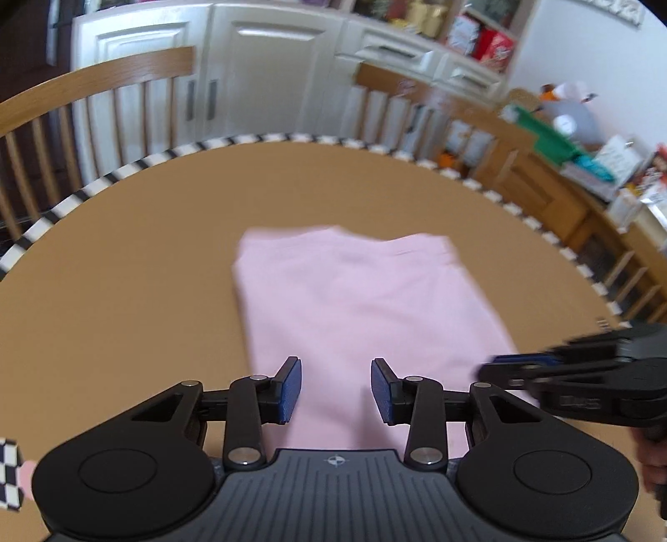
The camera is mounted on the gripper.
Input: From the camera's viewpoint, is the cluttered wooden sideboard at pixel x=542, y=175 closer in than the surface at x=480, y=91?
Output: yep
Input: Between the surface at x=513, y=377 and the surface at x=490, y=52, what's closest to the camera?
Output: the surface at x=513, y=377
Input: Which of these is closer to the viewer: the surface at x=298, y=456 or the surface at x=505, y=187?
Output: the surface at x=298, y=456
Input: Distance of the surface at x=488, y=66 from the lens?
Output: ~97.7 cm
